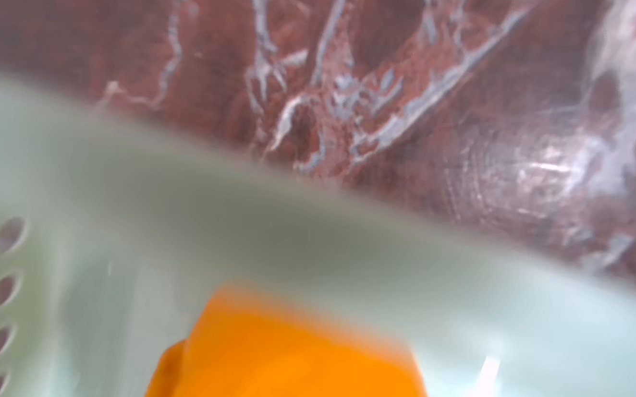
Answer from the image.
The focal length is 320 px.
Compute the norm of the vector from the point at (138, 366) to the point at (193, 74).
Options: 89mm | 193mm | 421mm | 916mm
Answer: 89mm
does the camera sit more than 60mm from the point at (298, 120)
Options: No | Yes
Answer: Yes
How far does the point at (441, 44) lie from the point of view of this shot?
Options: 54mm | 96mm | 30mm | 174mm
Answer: 96mm
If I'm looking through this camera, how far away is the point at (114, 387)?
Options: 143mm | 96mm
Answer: 96mm
